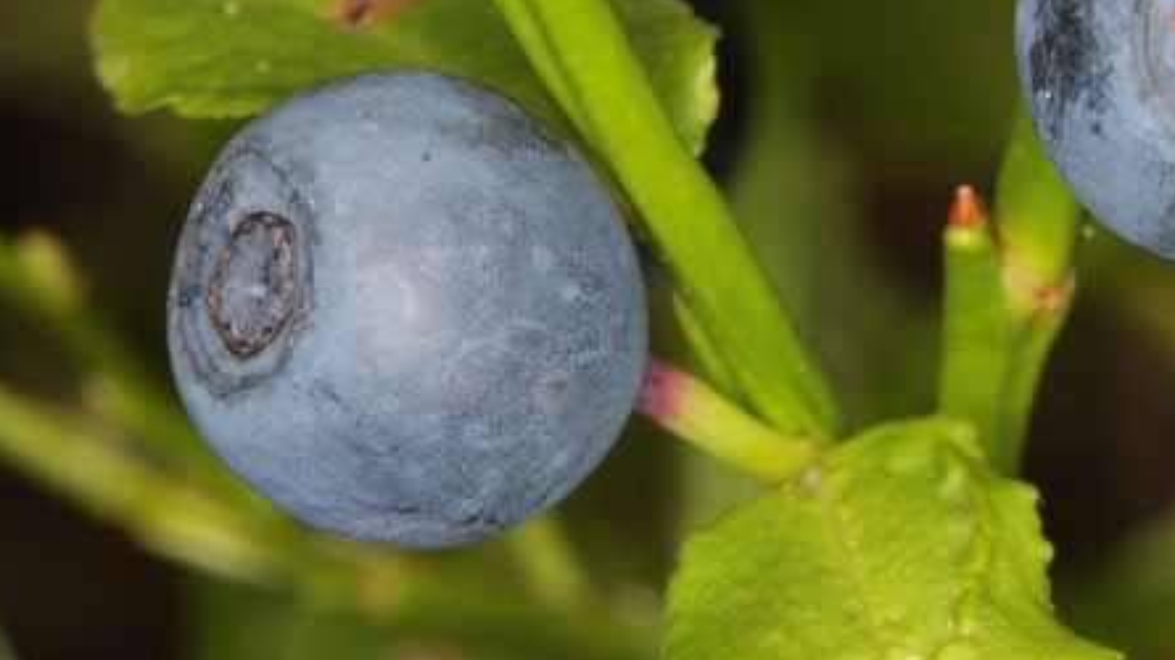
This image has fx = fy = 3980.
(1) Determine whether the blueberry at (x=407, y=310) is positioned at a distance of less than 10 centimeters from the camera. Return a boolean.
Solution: true
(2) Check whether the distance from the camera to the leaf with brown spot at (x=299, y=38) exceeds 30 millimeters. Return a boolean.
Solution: true
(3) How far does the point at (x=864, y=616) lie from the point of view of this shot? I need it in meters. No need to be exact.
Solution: Roughly 0.07 meters from the viewpoint.
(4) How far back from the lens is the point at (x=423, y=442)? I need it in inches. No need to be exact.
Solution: Somewhere near 3 inches.
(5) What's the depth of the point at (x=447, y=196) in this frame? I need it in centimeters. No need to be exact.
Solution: I'd say 7 centimeters.
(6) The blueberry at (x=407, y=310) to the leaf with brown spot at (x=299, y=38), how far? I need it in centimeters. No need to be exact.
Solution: That's roughly 1 centimeter.
